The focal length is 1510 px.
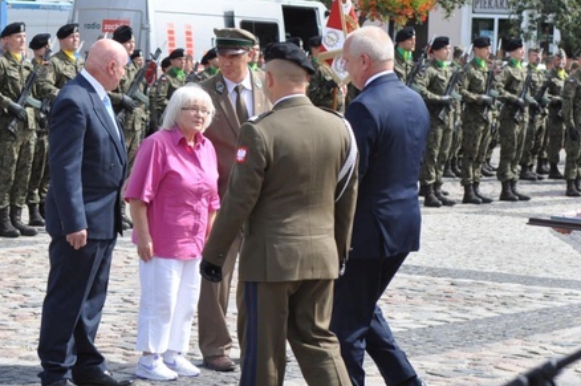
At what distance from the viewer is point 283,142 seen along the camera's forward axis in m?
6.17

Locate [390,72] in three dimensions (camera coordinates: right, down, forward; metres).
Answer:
(0.45, -0.54, 6.84)

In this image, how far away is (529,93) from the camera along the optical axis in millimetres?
21580

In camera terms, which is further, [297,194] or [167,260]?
[167,260]

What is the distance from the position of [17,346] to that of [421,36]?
32.2 m

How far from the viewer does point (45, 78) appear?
14.9 metres

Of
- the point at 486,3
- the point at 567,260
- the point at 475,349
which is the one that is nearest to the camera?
the point at 475,349

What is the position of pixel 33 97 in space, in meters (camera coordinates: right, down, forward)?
(-2.54, -0.95, 14.90)

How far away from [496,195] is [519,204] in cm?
122

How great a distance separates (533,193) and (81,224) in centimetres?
1460

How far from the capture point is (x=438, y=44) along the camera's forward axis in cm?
1897

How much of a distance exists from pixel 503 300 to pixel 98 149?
15.1 feet

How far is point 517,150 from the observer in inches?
782

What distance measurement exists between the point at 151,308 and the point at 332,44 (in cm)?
981

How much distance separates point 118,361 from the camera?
8.54 meters

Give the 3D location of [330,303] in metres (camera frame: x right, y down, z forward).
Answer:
(0.17, 0.46, 6.38)

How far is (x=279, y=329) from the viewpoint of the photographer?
6.25 metres

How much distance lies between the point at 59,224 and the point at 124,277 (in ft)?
14.6

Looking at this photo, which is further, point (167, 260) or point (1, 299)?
point (1, 299)

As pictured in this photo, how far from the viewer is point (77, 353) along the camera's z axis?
25.4 feet

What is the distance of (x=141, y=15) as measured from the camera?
2176 centimetres

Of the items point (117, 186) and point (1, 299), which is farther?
point (1, 299)

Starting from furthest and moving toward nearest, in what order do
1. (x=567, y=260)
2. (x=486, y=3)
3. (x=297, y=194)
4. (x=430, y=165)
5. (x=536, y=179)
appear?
1. (x=486, y=3)
2. (x=536, y=179)
3. (x=430, y=165)
4. (x=567, y=260)
5. (x=297, y=194)
